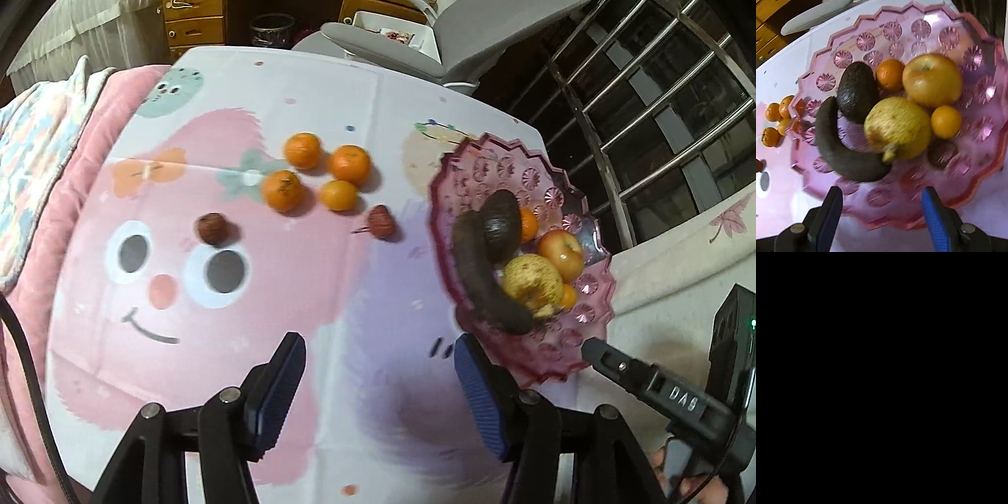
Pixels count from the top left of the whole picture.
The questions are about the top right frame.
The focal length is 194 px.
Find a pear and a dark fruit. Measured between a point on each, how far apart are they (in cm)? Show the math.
Pear: at (897, 124), depth ~ 18.0 cm
Dark fruit: at (940, 153), depth ~ 20.2 cm
Difference in the image plane ~ 5.7 cm
Depth difference = 20.2 - 18.0 = 2.2 cm
Distance = sqrt(difference in the image plane**2 + depth difference**2) = sqrt(5.7**2 + 2.2**2) = 6.1 cm
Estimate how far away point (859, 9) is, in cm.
36.4
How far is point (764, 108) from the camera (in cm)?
41.1
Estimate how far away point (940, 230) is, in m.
0.079
